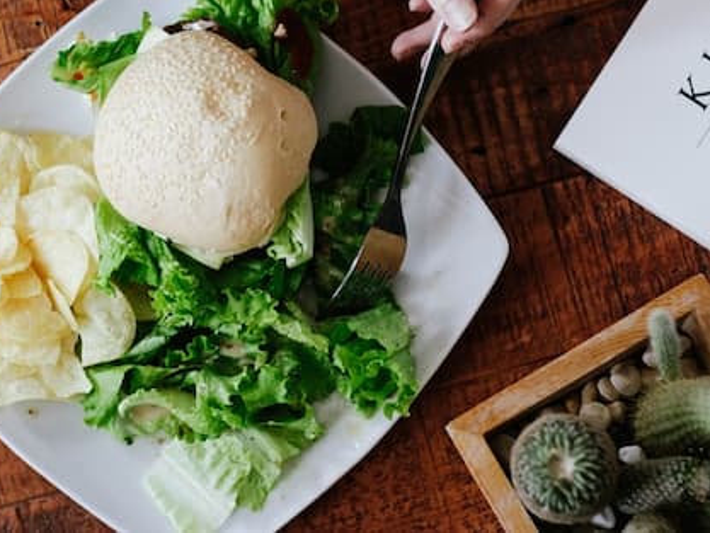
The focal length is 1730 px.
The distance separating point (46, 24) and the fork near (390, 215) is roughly 21 cm.
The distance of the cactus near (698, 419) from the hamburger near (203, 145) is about 25 cm.
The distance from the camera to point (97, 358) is 84 cm.
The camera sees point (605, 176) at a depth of 88 cm.
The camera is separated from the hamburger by 80 cm.
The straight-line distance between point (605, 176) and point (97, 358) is 27 cm.
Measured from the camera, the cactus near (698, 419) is 77 cm away.
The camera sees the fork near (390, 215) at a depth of 85 cm.
